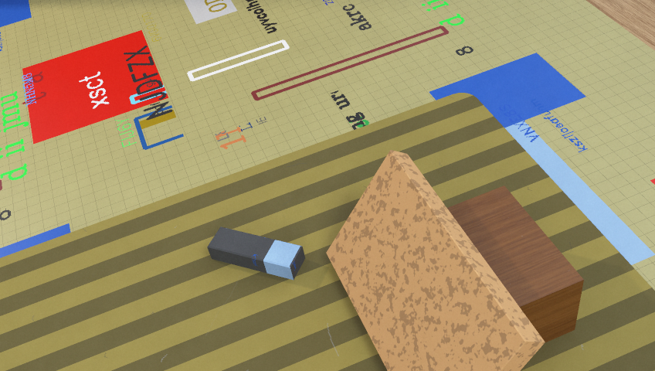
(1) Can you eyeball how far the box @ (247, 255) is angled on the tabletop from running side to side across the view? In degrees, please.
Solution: 23°
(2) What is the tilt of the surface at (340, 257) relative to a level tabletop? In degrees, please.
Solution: 53°
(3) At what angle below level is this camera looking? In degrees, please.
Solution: 45°
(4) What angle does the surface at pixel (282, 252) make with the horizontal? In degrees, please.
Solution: 0°
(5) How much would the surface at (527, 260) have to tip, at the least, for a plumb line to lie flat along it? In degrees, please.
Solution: 90°
